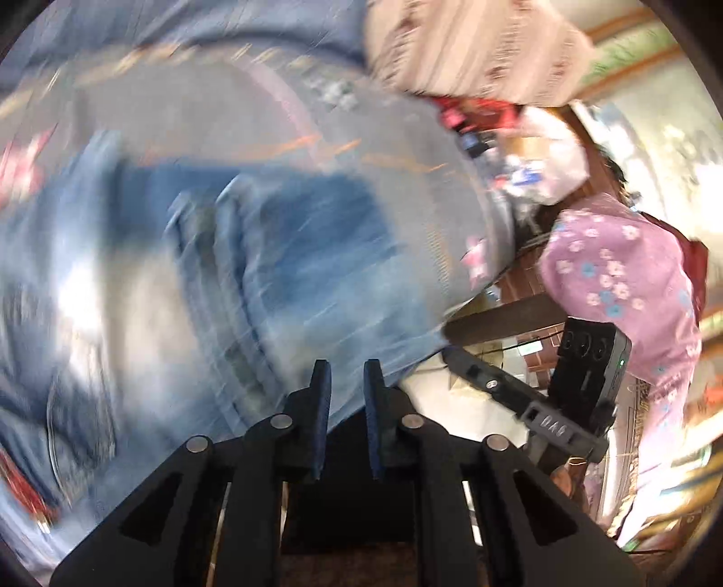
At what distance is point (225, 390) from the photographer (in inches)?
5.79

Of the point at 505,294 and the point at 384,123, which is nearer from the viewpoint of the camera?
the point at 384,123

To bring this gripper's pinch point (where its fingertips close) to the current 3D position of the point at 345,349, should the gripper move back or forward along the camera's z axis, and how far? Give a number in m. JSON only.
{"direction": "forward", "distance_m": 0.063}

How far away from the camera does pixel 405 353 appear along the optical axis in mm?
221

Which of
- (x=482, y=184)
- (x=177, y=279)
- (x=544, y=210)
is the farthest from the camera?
(x=544, y=210)

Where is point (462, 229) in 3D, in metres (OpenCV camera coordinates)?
(0.168, -0.099, 0.384)

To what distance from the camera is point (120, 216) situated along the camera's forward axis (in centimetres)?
12.7

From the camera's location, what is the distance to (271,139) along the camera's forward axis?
0.726 ft

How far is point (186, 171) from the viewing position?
150 millimetres

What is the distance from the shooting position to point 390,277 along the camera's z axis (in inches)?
9.15

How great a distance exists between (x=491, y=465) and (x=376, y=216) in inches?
7.88

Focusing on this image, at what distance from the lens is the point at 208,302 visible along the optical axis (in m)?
0.15

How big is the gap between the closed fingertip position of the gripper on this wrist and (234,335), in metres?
0.07

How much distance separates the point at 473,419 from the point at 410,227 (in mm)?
970

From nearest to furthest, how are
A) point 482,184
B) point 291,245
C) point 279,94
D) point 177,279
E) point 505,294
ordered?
point 177,279
point 291,245
point 279,94
point 482,184
point 505,294

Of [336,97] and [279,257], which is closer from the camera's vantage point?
[279,257]

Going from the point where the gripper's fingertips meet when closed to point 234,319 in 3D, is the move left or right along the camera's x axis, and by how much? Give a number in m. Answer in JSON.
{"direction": "left", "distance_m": 0.069}

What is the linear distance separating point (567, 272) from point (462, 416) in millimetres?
790

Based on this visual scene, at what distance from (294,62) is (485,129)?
1.481ft

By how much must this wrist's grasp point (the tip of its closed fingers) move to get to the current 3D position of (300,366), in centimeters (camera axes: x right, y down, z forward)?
(-3.1, 1.0, 3.8)

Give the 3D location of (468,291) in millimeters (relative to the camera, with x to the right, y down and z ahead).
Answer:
(167, -6, 368)

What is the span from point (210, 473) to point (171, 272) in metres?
0.13

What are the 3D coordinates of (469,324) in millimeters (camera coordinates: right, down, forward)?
(222, 55, 483)

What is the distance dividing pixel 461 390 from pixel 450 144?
0.84 m

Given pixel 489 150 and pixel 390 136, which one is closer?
pixel 390 136

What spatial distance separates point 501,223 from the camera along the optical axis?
0.50m

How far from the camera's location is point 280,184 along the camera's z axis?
0.560 feet
